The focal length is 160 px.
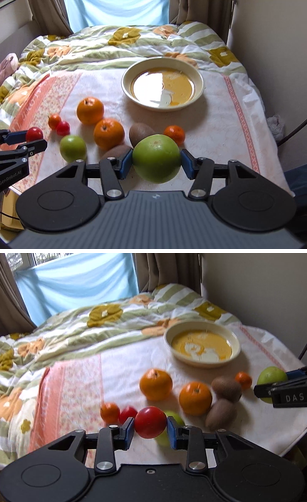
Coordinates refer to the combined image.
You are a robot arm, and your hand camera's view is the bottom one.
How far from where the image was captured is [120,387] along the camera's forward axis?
1.067ft

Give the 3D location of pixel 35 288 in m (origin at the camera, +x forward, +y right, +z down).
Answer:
(1.001, -1.120, -0.887)

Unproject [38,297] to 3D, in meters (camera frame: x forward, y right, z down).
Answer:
(1.074, -1.127, -0.809)

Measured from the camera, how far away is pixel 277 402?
110 mm

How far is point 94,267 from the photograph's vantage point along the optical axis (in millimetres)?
1111

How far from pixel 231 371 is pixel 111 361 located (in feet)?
0.964

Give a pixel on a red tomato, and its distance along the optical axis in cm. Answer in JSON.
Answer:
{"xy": [150, 422], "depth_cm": 13.6}

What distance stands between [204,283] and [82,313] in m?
1.124

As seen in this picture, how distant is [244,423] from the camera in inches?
9.47

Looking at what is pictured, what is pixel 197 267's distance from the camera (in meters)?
1.150

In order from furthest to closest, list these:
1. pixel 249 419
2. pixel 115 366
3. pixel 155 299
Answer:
pixel 155 299, pixel 115 366, pixel 249 419

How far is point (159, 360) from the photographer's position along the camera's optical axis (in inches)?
14.75

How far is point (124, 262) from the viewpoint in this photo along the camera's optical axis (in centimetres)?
116.7

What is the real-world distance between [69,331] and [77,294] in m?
0.624

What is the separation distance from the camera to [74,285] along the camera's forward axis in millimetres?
1161

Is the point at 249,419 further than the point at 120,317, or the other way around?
the point at 120,317

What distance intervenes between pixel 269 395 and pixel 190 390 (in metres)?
0.131

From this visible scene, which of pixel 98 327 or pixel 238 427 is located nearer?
pixel 238 427
